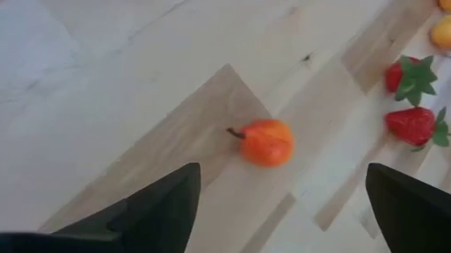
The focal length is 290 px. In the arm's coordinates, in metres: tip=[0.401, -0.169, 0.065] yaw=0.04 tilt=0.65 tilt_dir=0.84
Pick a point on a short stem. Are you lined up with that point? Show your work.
Short stem: pixel (235, 133)
Going straight down, the gripper lands at: (224, 168)
Offset right in the image ≈ 0.001 m
Offset up in the image ≈ 0.020 m
Image right, in the arm's axes = (cos(yaw), sin(yaw)) = (cos(0.04), sin(0.04)) = (0.999, 0.040)
Image up, in the arm's axes = (-sin(yaw), cos(yaw)) = (-0.040, 0.999)
Move = offset right × image right + offset up × image up = 0.001 × (0.999, 0.040) + 0.020 × (-0.040, 0.999) = (0.000, 0.020) m
Target = tip + move = (0.401, -0.169) + (0.000, 0.020) = (0.401, -0.149) m
Length of the move = √(0.000² + 0.020²) = 0.02000 m
Lined up (within 0.02 m)? 0.02000 ≥ 0.02, so no
